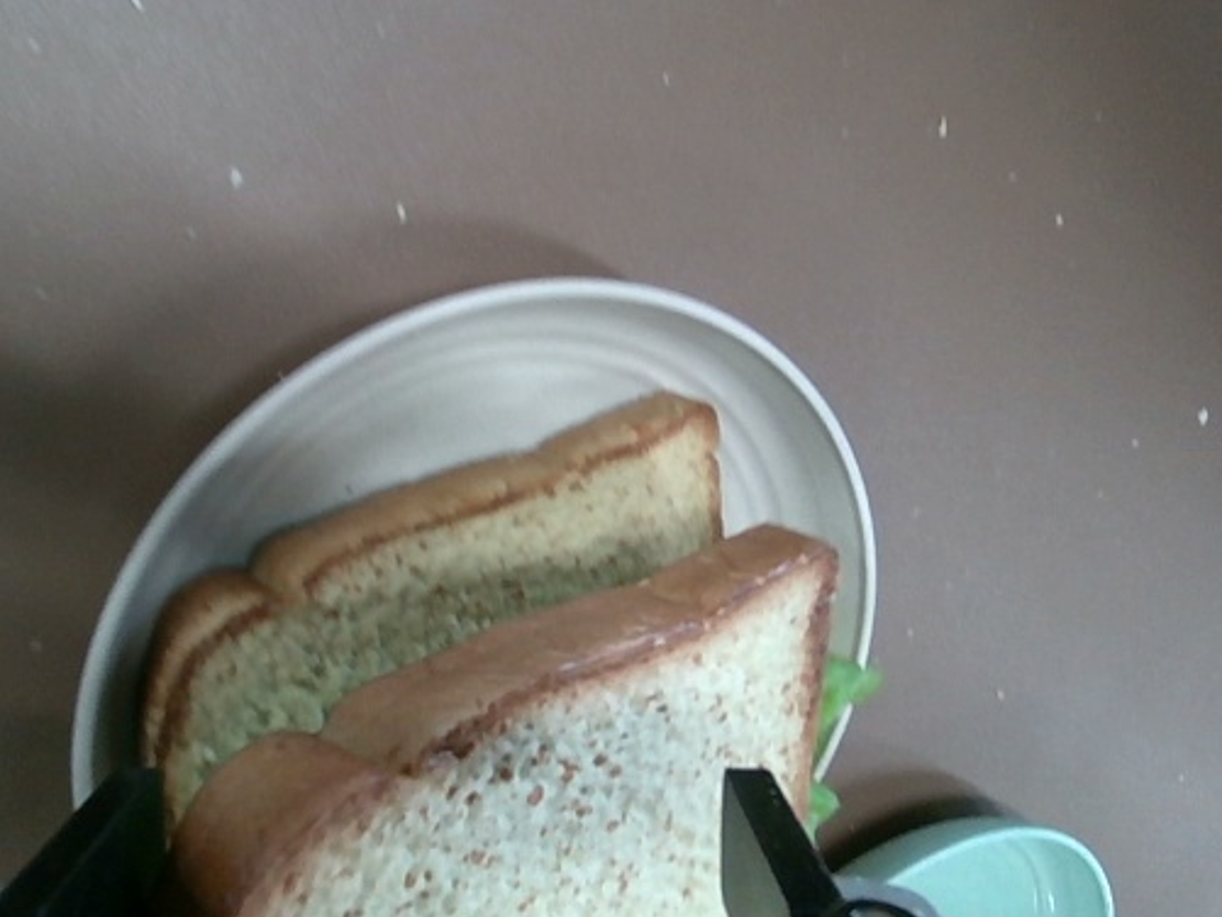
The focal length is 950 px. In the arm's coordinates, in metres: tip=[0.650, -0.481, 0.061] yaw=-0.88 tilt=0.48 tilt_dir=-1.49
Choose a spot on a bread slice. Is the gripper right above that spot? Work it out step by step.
Bread slice: at (369, 588)
Spot straight below the gripper: (446, 787)
Offset right in the picture ≈ 0.001 m
Offset up in the picture ≈ 0.016 m
Picture right, in the arm's axes = (cos(yaw), sin(yaw)) = (cos(-0.88), sin(-0.88)) = (0.637, -0.771)
Picture up, in the arm's axes = (-sin(yaw), cos(yaw)) = (0.771, 0.637)
Move = offset right × picture right + offset up × picture up = 0.001 × (0.637, -0.771) + 0.016 × (0.771, 0.637) = (0.013, 0.009) m
Goal = tip + move = (0.650, -0.481) + (0.013, 0.009) = (0.663, -0.472) m
Length of the move = √(0.013² + 0.009²) = 0.016 m
Lined up (within 0.02 m)? 0.016 < 0.02, so yes
